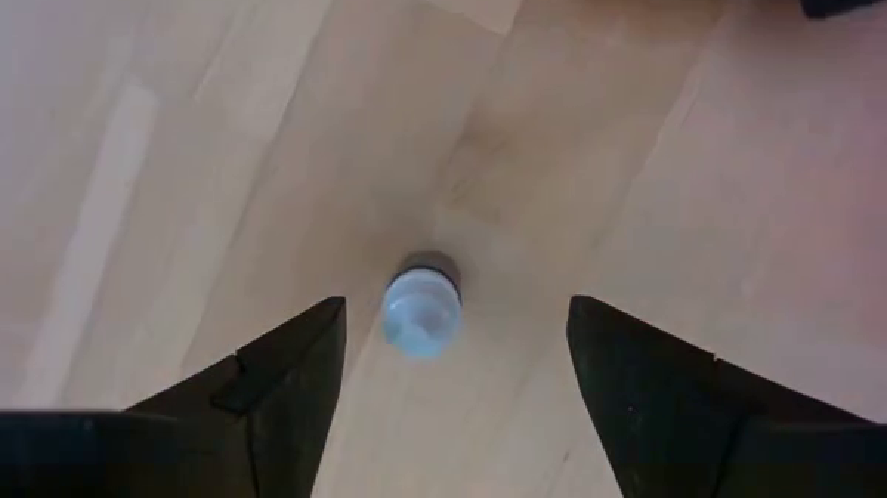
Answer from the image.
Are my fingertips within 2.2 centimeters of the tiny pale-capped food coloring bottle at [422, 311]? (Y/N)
Y
